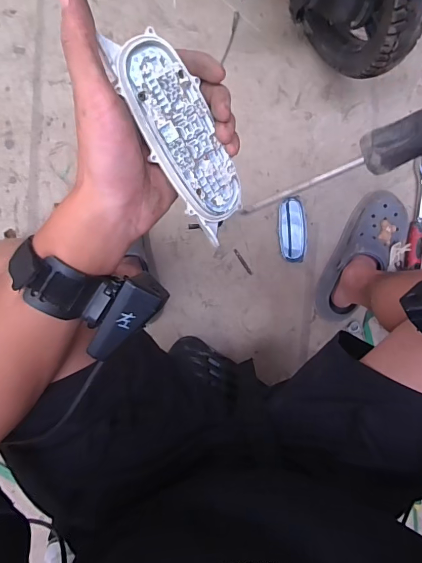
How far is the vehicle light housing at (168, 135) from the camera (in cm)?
26.7
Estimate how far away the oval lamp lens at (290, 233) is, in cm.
78.9
